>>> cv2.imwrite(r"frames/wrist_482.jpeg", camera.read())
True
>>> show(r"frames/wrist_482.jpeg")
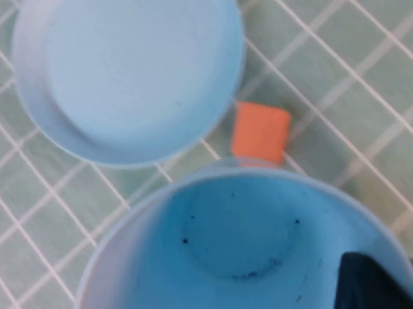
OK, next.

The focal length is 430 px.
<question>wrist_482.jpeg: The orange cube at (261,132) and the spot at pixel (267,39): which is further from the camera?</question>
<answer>the spot at pixel (267,39)</answer>
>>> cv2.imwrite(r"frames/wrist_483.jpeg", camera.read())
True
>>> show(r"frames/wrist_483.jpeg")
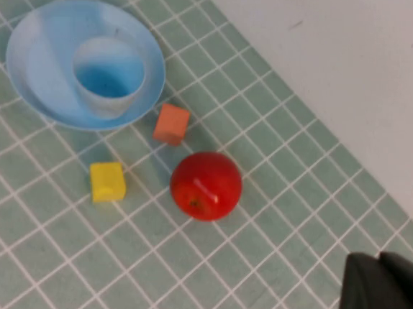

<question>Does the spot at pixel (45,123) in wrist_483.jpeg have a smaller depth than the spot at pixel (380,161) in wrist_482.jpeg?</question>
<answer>no</answer>
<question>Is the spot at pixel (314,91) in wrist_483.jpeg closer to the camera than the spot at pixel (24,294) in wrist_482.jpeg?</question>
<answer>no</answer>
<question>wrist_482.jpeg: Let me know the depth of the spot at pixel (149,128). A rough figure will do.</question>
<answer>368 millimeters</answer>
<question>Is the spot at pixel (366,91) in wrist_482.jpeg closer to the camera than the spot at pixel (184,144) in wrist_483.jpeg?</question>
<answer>yes</answer>
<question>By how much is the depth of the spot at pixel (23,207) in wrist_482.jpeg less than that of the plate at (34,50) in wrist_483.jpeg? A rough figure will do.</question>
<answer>173 millimeters</answer>
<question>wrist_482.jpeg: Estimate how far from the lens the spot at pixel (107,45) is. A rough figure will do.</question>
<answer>385 millimeters</answer>
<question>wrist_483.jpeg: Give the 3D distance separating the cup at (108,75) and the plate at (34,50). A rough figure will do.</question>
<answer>94 millimeters</answer>
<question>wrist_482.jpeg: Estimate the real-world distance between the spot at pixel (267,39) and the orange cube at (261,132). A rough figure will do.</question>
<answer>96 millimeters</answer>
